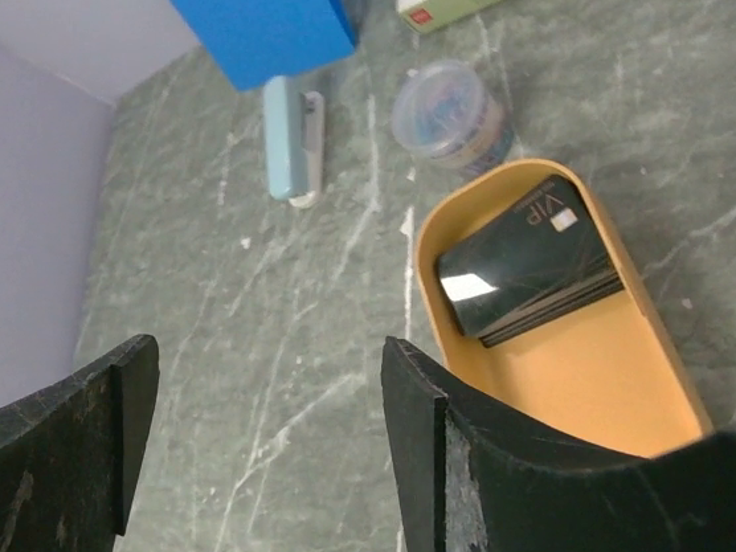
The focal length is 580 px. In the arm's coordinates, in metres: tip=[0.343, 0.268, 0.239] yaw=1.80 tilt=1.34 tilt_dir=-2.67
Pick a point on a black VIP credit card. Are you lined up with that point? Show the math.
Black VIP credit card: at (531, 262)
Going straight down, the gripper lands at: (586, 430)
Offset right in the picture ~ -0.002 m
Offset up in the picture ~ 0.085 m
Picture right, in the arm's axes = (cos(yaw), sin(yaw)) = (cos(1.80), sin(1.80)) = (-0.227, 0.974)
Picture up, in the arm's axes = (-sin(yaw), cos(yaw)) = (-0.974, -0.227)
Move = offset right * picture right + offset up * picture up = -0.002 * (-0.227, 0.974) + 0.085 * (-0.974, -0.227) = (-0.082, -0.021) m
Goal = tip + move = (0.343, 0.268) + (-0.082, -0.021) = (0.261, 0.247) m
Length of the move = sqrt((-0.082)**2 + (-0.021)**2) = 0.085 m
Lined up (within 0.02 m)? 0.085 >= 0.02, so no
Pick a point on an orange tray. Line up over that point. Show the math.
Orange tray: at (591, 372)
Going straight down, the gripper lands at: (586, 430)
Offset right in the picture ~ 0.009 m
Offset up in the picture ~ 0.028 m
Picture right, in the arm's axes = (cos(yaw), sin(yaw)) = (cos(1.80), sin(1.80)) = (-0.227, 0.974)
Picture up, in the arm's axes = (-sin(yaw), cos(yaw)) = (-0.974, -0.227)
Move = offset right * picture right + offset up * picture up = 0.009 * (-0.227, 0.974) + 0.028 * (-0.974, -0.227) = (-0.029, 0.002) m
Goal = tip + move = (0.343, 0.268) + (-0.029, 0.002) = (0.314, 0.270) m
Length of the move = sqrt((-0.029)**2 + 0.002**2) = 0.029 m
Lined up to begin with (within 0.02 m)? 0.029 >= 0.02, so no
